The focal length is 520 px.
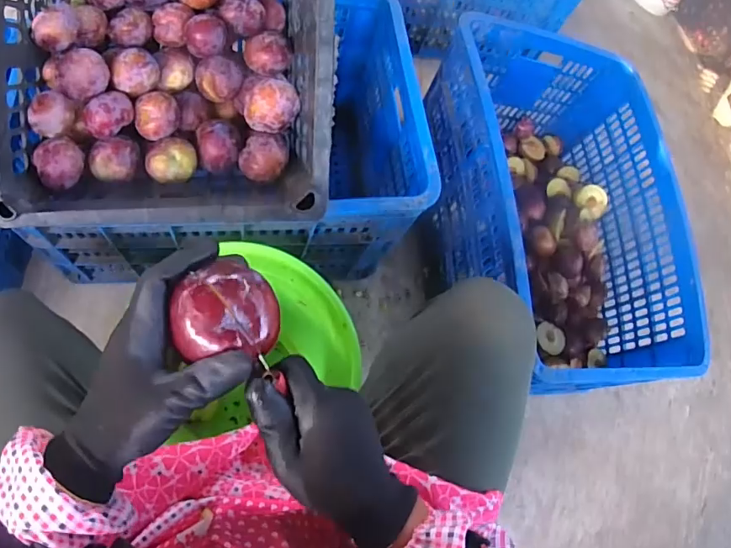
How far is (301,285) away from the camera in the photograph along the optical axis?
1.989 ft

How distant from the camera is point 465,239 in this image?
0.75 m

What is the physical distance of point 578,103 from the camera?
90.5 cm

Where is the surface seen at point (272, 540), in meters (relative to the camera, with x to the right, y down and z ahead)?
(-0.061, 0.191, 0.333)

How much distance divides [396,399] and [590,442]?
24.73 inches

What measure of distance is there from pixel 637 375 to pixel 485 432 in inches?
11.47

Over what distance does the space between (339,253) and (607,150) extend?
21.84 inches

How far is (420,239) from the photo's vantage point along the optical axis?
2.970 ft

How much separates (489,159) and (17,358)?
0.59 meters

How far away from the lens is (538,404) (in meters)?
0.89

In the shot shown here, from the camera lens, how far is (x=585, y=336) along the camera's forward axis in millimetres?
852

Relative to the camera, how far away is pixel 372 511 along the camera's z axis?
0.30 m

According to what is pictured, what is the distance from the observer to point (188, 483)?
0.40 meters

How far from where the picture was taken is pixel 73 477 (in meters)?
0.27

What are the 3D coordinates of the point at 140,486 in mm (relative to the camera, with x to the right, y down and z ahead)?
(-184, 178, 376)

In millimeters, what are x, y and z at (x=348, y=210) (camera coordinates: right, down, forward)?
(-18, -71, 575)
